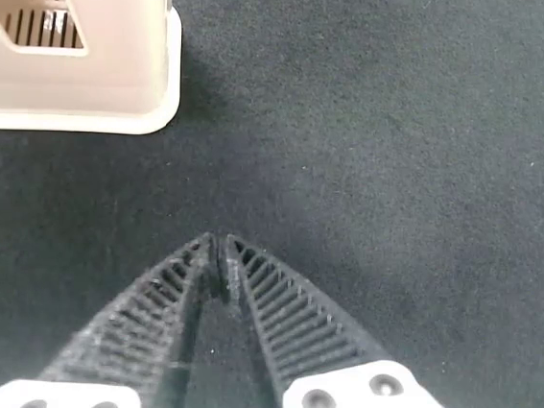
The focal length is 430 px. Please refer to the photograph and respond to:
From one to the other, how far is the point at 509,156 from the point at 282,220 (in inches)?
4.46

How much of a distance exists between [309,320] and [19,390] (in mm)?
59

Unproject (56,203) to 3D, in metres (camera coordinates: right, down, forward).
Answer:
(-0.084, 0.000, 0.166)

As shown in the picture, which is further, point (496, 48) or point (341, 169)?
point (496, 48)

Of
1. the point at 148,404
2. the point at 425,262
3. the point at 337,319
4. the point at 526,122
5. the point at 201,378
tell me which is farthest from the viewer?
the point at 526,122

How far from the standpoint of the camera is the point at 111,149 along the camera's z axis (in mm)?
175

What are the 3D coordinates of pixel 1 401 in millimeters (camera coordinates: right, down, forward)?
(-47, 35, 75)

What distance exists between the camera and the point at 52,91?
14.9cm

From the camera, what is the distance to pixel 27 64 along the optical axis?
0.431ft

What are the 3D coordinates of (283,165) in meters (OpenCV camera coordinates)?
(0.005, -0.017, 0.187)

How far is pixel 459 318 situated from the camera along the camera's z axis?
18.4 centimetres

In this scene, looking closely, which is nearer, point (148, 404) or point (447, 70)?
point (148, 404)

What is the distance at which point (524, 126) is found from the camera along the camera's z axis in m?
0.214

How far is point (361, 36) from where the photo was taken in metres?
0.211

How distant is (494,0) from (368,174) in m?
0.126

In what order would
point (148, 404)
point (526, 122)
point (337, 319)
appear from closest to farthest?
point (148, 404) → point (337, 319) → point (526, 122)

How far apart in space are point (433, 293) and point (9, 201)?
0.172 metres

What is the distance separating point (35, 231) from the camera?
0.162 metres

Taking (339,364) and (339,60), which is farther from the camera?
(339,60)

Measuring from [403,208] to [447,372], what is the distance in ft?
0.219

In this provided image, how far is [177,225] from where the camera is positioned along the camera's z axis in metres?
0.172

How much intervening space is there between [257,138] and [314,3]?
3.08 inches

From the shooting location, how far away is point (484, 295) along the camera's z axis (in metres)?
0.188
